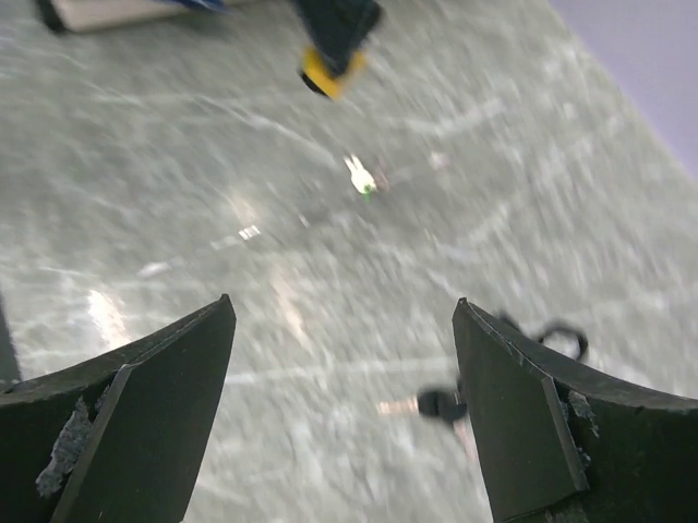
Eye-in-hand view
Along the optical axis, the spot at (x=459, y=445) is offset behind the spot at (x=334, y=82) by 6 cm.
The distance from the camera to the spot at (x=647, y=353) exceeds that to the spot at (x=348, y=475) by 8 cm.
The segment joining the spot at (x=239, y=408) and the spot at (x=348, y=475) has a length of 10 cm.
The camera is separated from the spot at (x=239, y=408) by 34 cm.
Of the spot at (x=108, y=38) and the spot at (x=151, y=484), the camera is closer to the spot at (x=151, y=484).
